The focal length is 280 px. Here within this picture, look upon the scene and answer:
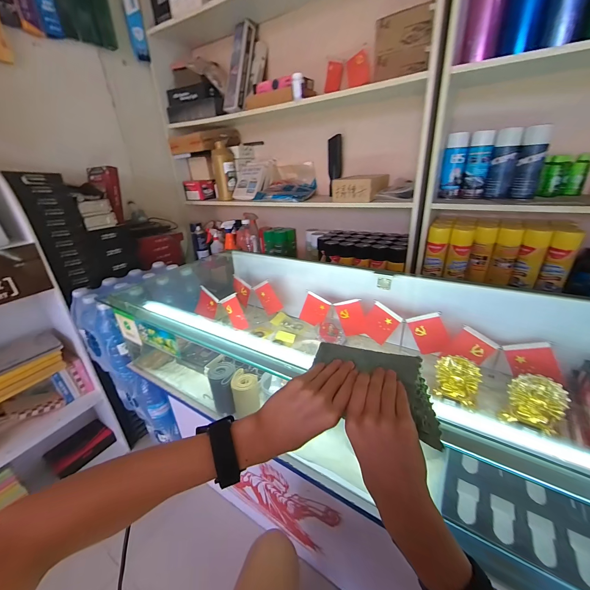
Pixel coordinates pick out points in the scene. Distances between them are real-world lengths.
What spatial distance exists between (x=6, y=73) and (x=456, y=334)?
1.66 m

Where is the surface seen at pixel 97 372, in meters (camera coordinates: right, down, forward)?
(-0.767, 0.302, 1.071)

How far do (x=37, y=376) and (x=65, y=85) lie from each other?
1.13m

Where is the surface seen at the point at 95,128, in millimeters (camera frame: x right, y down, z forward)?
(-889, -742, 1225)

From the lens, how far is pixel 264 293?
95.4 centimetres

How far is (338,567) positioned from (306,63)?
184.8cm

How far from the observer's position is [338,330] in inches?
33.02

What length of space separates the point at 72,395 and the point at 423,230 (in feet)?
4.83

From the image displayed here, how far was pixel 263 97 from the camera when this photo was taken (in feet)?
3.85

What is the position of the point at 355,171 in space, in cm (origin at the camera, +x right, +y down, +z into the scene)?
(27.9, -56.7, 126.7)

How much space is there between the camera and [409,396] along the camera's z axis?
336mm

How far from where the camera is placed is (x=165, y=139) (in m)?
1.43

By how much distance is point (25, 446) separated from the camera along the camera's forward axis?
94.5 centimetres

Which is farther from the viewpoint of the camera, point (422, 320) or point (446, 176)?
point (446, 176)

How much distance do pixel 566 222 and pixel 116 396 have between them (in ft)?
5.73

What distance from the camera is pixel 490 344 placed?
657 mm

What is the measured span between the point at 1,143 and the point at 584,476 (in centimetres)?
169.2

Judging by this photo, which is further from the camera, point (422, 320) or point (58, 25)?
point (58, 25)

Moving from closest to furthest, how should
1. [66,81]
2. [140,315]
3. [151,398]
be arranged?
[140,315], [151,398], [66,81]

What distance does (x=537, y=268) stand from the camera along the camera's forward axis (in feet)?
3.02

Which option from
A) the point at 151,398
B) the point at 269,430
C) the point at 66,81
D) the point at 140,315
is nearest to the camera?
the point at 269,430

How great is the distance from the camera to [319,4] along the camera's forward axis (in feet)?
3.58
